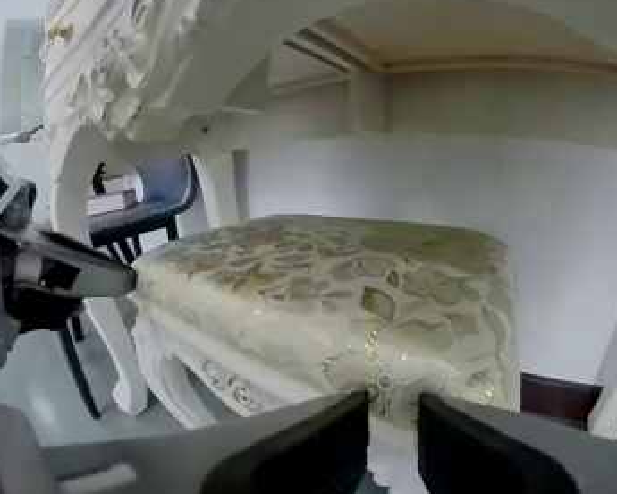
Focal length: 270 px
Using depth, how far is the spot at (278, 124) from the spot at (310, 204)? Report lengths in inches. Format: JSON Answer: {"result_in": 7.5}
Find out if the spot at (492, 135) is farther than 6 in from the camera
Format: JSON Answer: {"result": true}
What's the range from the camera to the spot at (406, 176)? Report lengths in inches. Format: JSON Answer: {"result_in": 17.8}
